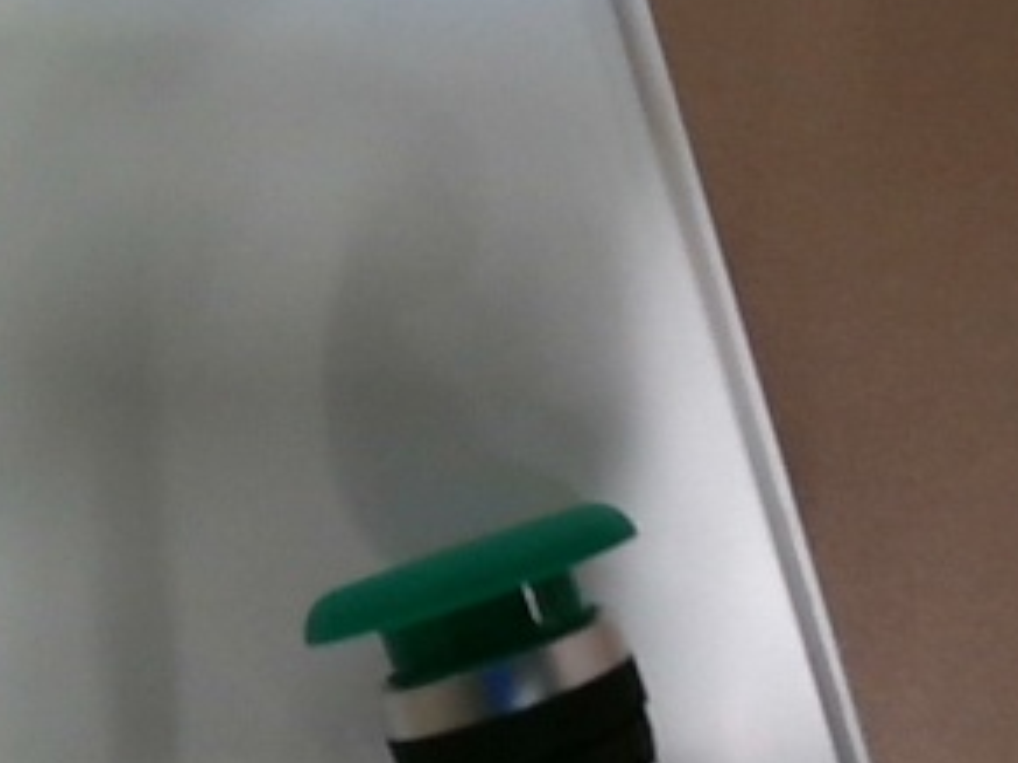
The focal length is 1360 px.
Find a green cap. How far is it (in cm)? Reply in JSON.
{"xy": [495, 596], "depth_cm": 14.8}
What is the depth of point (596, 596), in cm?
18.4
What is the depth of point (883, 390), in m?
0.248
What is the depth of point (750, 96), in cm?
24.4
